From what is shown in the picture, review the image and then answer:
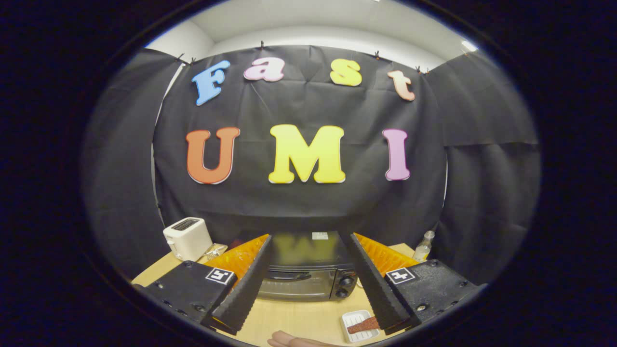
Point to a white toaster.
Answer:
[187,237]

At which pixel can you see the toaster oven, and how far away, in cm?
(304,270), 28.3 cm

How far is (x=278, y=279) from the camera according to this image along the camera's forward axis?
25.1 cm

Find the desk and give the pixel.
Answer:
(299,320)

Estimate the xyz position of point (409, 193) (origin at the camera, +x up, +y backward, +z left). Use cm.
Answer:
(-11.2, -72.3, -52.9)

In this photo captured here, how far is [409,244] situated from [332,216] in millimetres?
589

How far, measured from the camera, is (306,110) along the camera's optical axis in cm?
68.4

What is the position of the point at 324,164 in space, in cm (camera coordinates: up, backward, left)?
(6.1, -69.5, -5.3)

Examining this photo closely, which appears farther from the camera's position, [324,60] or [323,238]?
[324,60]

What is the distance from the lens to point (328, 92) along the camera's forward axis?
686 millimetres

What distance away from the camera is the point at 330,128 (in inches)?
27.42

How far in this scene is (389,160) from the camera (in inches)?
27.63

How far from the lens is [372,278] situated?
0.071 m

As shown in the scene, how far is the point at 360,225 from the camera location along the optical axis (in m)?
0.709

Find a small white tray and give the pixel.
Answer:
(351, 326)

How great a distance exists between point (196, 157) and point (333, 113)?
2.429 ft

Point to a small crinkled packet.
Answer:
[214,250]

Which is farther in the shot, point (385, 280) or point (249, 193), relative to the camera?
point (249, 193)

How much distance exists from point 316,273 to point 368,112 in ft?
2.624

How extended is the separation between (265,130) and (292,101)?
216 millimetres

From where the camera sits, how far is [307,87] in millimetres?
676

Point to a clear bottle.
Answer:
[423, 246]

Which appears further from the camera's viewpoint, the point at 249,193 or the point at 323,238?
the point at 249,193
